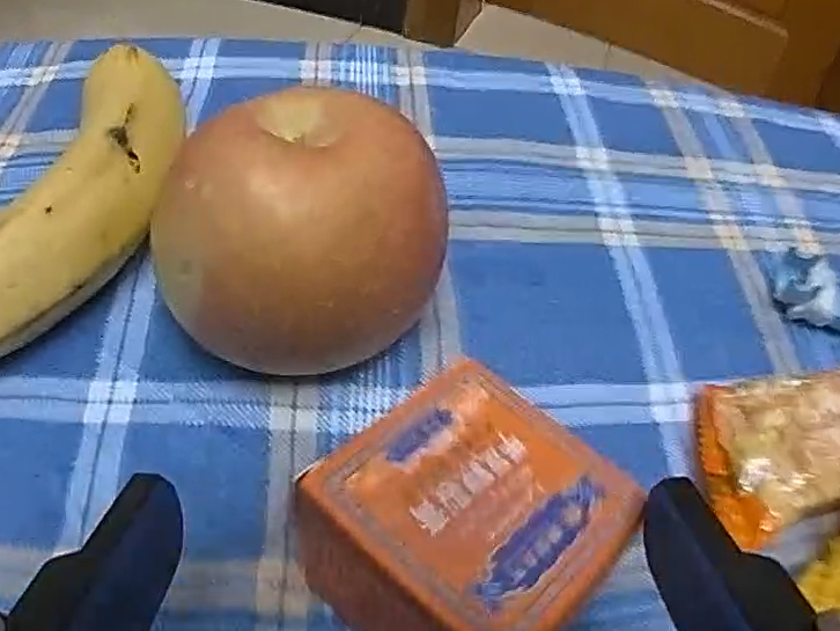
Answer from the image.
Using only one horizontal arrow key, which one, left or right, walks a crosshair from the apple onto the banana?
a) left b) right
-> a
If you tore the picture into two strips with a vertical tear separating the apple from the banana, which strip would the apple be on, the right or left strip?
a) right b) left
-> a
